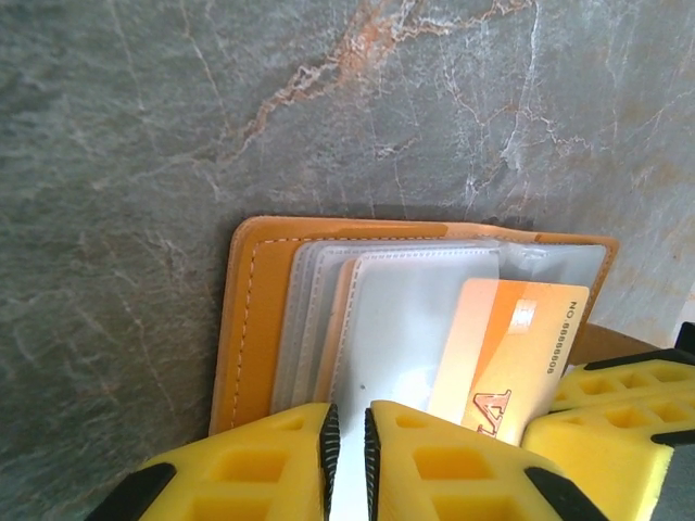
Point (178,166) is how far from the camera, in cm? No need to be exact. 6cm
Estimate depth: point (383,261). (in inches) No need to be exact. 4in
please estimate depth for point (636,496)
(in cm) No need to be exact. 12cm
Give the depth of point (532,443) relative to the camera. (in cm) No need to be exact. 14cm
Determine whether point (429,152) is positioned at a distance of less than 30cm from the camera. yep
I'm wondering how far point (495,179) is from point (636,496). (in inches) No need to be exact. 4in
